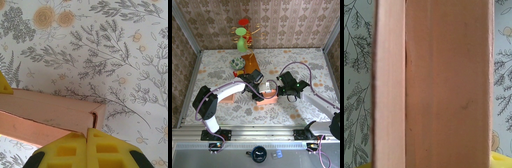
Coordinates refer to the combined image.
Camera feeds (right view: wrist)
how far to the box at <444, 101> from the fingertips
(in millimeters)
roughly 43 mm
